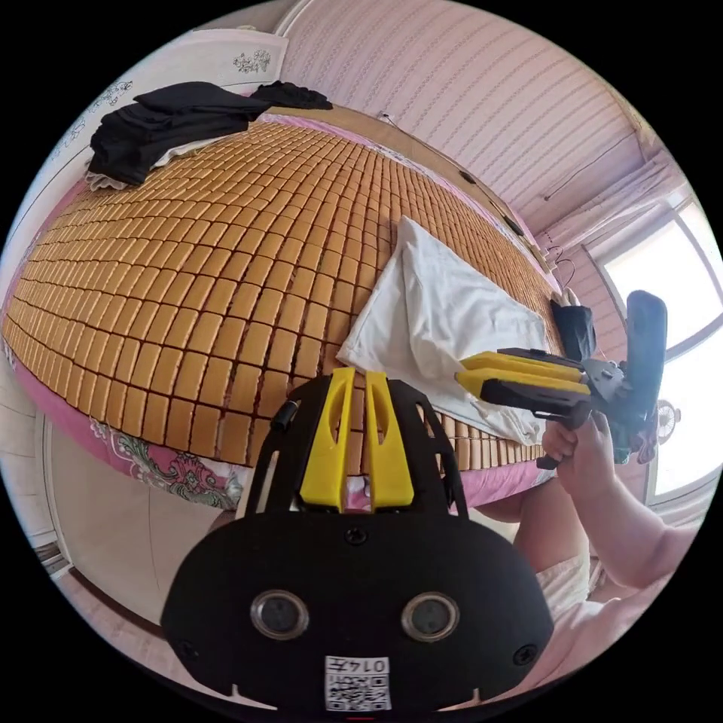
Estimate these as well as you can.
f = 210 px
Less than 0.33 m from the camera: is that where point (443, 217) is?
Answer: no
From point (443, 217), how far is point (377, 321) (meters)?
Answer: Best guess: 0.468 m.
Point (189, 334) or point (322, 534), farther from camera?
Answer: My answer is point (189, 334).
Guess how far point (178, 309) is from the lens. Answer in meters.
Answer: Roughly 0.157 m from the viewpoint.
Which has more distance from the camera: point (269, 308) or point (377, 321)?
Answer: Point (377, 321) is more distant.
